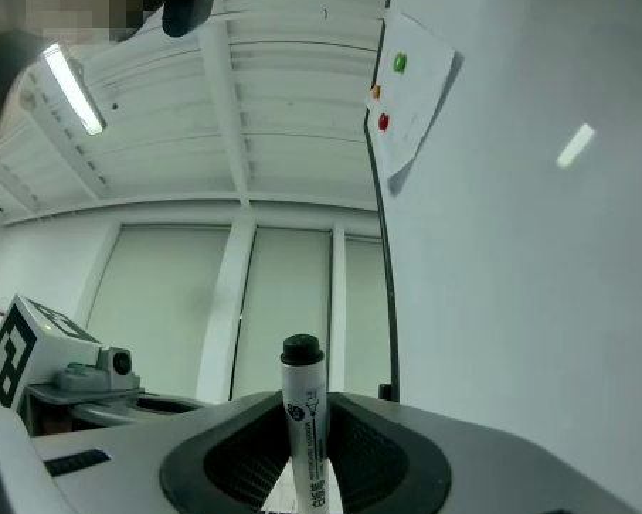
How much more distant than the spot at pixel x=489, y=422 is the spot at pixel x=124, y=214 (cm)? Depth difference is 186.5 cm.
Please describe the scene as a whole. A gripper in the foreground holds a white marker upright, with a large whiteboard on the right bearing a sheet of paper and small coloured round objects. Pale window-like panels stand in the background beneath a white beamed ceiling with a lit lamp. At the left, there is a white box-like object with a black-and-white pattern and a small device with a dark lens.
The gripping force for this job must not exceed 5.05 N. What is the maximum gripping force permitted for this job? 5.05 N
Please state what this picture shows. The picture shows a gripper holding a white marker with a dark cap upright beside a large whiteboard in a bright indoor room.
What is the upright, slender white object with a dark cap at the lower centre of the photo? A whiteboard marker
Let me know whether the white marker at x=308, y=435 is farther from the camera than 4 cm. Yes
